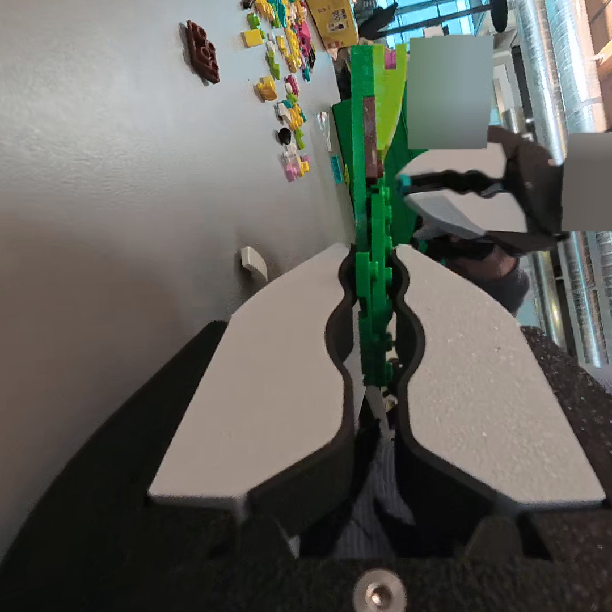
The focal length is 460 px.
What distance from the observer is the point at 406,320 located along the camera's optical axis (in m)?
0.10

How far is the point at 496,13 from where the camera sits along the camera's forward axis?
3.30 meters

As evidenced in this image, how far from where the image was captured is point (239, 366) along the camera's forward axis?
0.288 ft

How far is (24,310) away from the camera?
81 millimetres

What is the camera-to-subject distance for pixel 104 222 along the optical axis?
10.5 centimetres

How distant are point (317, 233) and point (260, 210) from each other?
13.4cm

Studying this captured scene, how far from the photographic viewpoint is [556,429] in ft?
0.23

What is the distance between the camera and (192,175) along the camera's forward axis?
15.2 centimetres

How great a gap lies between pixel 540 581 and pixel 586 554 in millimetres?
10

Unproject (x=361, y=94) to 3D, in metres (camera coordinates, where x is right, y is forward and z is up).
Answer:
(0.016, 0.121, 0.058)

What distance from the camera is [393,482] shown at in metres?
0.27

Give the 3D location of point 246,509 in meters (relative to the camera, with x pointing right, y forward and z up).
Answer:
(-0.007, 0.066, -0.027)

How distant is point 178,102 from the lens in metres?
0.15

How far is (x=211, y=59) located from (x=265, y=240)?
7.7 cm

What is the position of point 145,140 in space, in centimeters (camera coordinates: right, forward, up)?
(-4.2, 12.8, 4.5)
